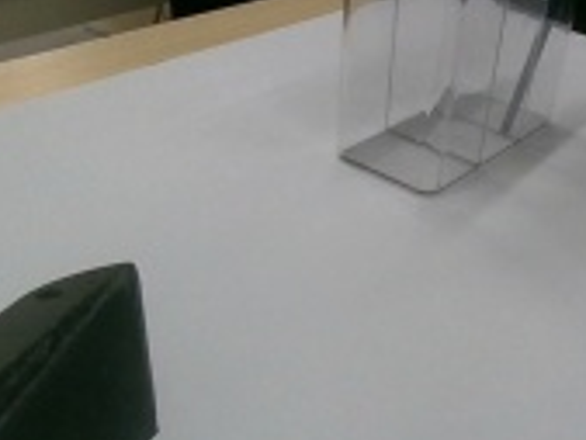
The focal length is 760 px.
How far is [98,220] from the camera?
1.075ft

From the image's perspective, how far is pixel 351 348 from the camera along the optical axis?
0.26 metres

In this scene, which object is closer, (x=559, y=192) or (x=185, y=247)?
(x=185, y=247)

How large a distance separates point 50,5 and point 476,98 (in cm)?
153.0

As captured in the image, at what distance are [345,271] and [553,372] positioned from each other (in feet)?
0.30

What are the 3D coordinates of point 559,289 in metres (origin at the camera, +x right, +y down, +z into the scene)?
(0.107, 0.028, 0.289)

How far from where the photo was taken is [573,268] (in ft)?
0.99

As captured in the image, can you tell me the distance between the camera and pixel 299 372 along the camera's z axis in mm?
251

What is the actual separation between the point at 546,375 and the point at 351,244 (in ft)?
0.33

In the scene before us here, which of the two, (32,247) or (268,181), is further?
(268,181)

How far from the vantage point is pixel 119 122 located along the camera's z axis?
0.40 m

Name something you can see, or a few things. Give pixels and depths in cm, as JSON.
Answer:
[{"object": "box", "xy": [445, 53], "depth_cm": 31.6}, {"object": "pen", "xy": [532, 60], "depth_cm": 36.5}]

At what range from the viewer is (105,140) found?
1.274ft

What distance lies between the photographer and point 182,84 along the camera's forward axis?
45.0 centimetres

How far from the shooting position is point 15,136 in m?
0.39

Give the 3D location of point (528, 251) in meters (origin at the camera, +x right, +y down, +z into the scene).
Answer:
(0.101, 0.013, 0.312)

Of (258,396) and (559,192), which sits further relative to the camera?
(559,192)

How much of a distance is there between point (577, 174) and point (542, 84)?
0.175 feet
